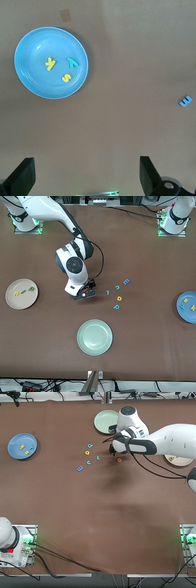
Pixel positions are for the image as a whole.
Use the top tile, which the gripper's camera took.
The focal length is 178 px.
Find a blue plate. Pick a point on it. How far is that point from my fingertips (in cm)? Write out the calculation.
Where the fingertips would meet: pixel (88, 160), depth ≈ 16.4 cm
Blue plate: pixel (32, 68), depth ≈ 49.6 cm
Forward = object depth - fingertip depth = 49.6 - 16.4 = 33.2 cm
Right of the fingertips ≈ -17.8 cm
Down from the fingertips ≈ -13.1 cm
Distance = sqrt(forward^2 + right^2 + down^2) = sqrt(33.2^2 + (-17.8)^2 + (-13.1)^2) = 39.9 cm
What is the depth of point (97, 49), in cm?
49.7
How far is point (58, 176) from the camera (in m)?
0.648
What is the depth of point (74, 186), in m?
0.669
